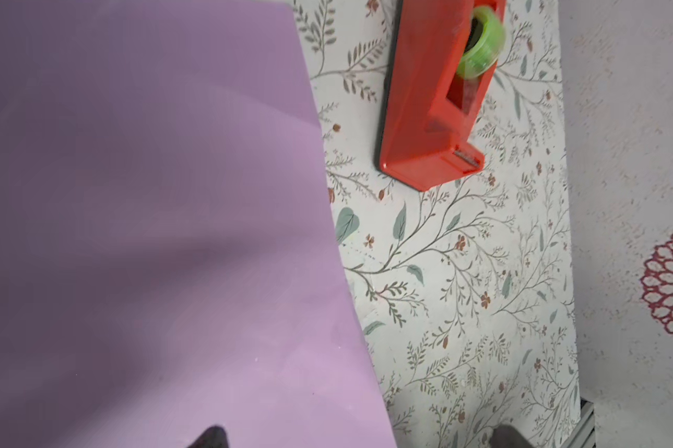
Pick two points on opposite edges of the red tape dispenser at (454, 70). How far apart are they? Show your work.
Real span ≈ 7.8 cm
Opposite edges: (393, 61), (491, 76)
Span in the image = √((491 - 393)² + (76 - 61)²) = 99 px
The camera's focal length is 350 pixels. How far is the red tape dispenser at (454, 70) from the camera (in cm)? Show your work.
Distance from the camera = focal length × real span / span in the image = 350 × 7.8 / 99 = 27.6 cm
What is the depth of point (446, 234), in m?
0.351
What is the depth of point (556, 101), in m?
0.529
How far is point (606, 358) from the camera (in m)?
0.623
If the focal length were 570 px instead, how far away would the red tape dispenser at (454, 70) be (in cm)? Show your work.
Distance from the camera = focal length × real span / span in the image = 570 × 7.8 / 99 = 44.9 cm
